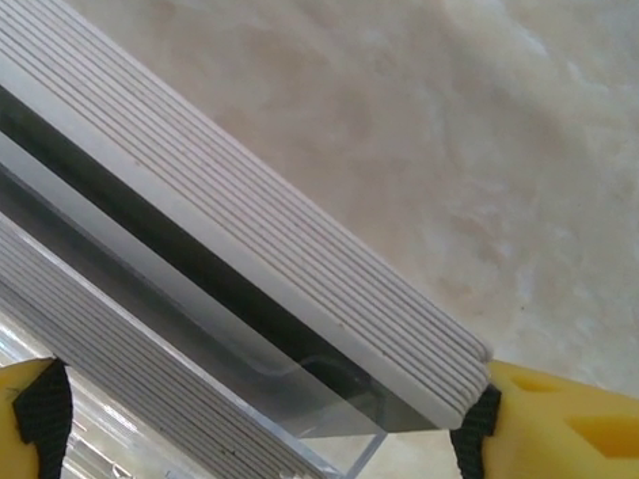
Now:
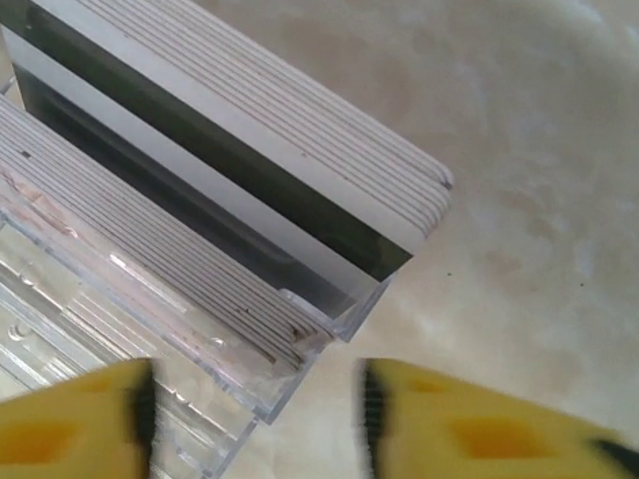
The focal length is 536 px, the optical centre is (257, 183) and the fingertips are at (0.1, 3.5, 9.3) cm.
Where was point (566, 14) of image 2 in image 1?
[516, 44]
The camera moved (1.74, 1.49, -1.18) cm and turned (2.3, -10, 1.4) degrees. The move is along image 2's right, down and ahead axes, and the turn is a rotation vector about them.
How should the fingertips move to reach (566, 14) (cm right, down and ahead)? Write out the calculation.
Match in image 1: (516, 44)
Lens distortion: small
Without the rotation = (516, 44) rotated by (-2.3, 10, -1.4) degrees = (636, 45)
Parallax in x = 636 - 566 = 70 px
Pixels from centre = 636 - 257 = 379 px
Depth = (focal length * move right - pixels from centre * move ahead) / parallax = (536 * 1.74 - 379 * (-1.18)) / 70 = (932.64 - (-447.22)) / 70 = 1379.86 / 70 = 19.7 cm
Right of the camera: about 11.5 cm
Down from the camera: about -6.3 cm
Offset = (right, down, depth) - fingertips = (11.5, -6.3, 19.7) - (0.1, 3.5, 9.3) = (11.4, -9.8, 10.4) cm
Between the fingers? no
